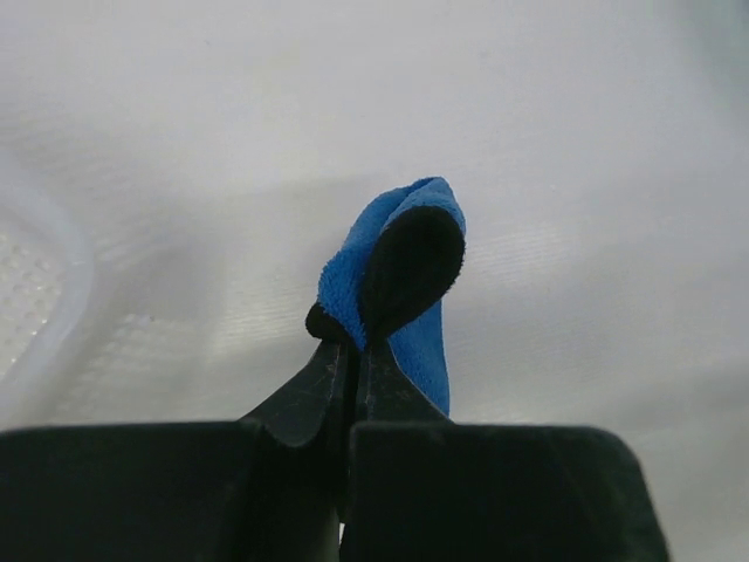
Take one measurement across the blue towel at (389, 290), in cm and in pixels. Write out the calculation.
Real size: about 3.4 cm
Edge pixels: (320, 284), (442, 296)
Size in the image = sqrt((442 - 320)^2 + (296 - 284)^2) = 123 px
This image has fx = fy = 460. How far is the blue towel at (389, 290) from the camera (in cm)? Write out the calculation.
Distance = focal length * real size / size in the image = 460 * 3.4 / 123 = 12.7 cm
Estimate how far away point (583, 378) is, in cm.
30.0
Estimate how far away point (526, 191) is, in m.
0.309
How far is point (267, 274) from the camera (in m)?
0.291
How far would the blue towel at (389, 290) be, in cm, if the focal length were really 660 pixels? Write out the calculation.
Distance = focal length * real size / size in the image = 660 * 3.4 / 123 = 18.2 cm
